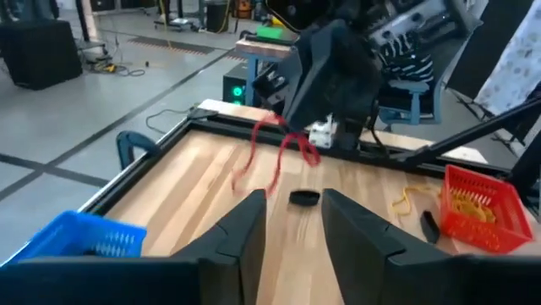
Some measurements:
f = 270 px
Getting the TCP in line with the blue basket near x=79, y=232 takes 0.255m left and 0.155m down.
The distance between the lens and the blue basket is 0.344m.
